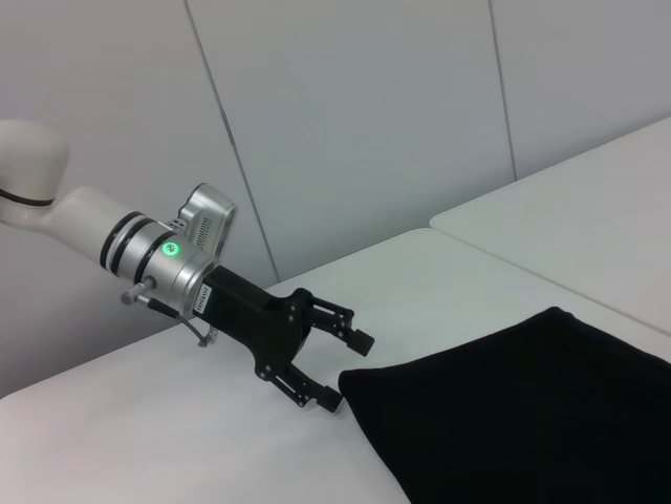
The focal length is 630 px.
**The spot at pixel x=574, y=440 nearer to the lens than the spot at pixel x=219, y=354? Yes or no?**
yes

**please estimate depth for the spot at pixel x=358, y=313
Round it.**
70 centimeters

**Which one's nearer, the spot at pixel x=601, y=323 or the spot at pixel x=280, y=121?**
the spot at pixel x=601, y=323

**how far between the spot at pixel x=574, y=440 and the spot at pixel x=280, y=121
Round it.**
55 centimeters

